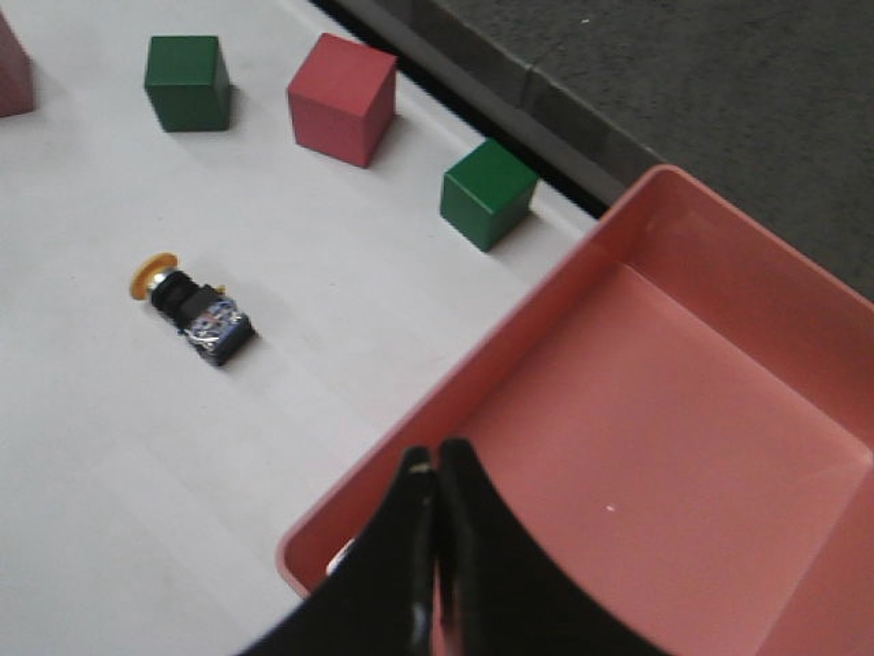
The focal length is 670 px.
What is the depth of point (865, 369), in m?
0.402
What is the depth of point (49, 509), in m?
0.399
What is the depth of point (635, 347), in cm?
46.3
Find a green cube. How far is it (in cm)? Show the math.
Location: (186, 74)
Opposite edges: (187, 36), (187, 130)
Size in the image = 130 - 36 = 94 px
Physical size: about 6.7 cm
Distance from the camera = focal length * physical size / size in the image = 670 * 6.7 / 94 = 47.8 cm
